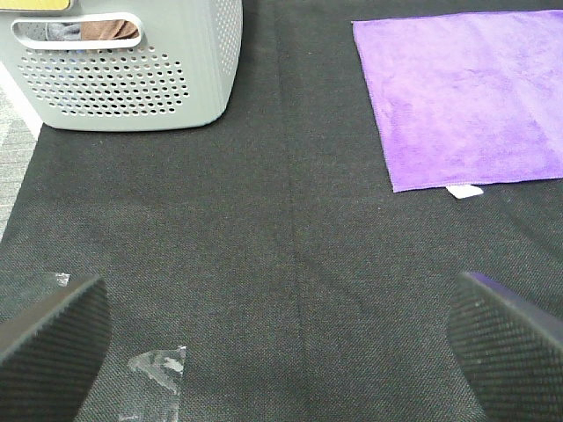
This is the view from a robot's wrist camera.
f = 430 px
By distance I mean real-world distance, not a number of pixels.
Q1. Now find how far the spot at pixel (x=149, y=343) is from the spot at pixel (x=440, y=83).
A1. 36.4 cm.

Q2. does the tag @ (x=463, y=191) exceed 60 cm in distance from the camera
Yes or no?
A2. No.

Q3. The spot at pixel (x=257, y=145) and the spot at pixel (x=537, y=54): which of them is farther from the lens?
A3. The spot at pixel (x=537, y=54).

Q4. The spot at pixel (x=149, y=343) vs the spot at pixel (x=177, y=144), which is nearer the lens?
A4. The spot at pixel (x=149, y=343).

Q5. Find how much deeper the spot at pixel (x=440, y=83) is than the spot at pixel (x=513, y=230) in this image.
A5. 11.4 cm.

